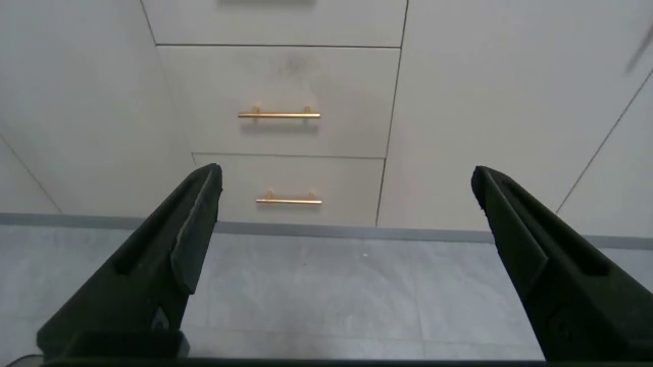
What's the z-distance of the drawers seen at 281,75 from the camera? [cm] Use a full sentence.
The camera sees the drawers seen at 281,75 at a depth of 58.6 cm.
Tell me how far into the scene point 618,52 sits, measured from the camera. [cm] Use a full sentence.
Measured from the camera, point 618,52 is 51.7 cm away.
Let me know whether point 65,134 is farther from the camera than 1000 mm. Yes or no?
no
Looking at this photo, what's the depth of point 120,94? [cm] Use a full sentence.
The distance between the lens and point 120,94 is 63.7 cm.
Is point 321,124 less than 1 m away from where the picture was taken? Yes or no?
yes
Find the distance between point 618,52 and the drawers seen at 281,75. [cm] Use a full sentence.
The estimated distance from the drawers seen at 281,75 to point 618,52 is 53.6 cm.
